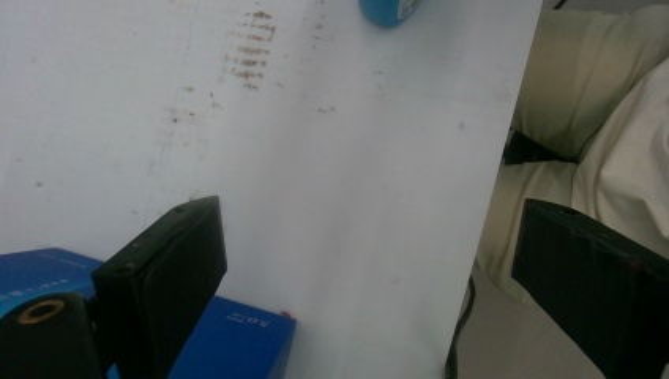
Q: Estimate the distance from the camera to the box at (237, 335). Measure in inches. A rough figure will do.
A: Roughly 10 inches.
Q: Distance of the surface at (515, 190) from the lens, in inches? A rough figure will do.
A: Roughly 17 inches.
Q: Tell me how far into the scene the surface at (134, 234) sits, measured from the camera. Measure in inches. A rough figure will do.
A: Roughly 13 inches.
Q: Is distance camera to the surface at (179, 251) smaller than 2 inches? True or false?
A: False.
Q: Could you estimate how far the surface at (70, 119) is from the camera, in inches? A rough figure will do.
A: Roughly 13 inches.
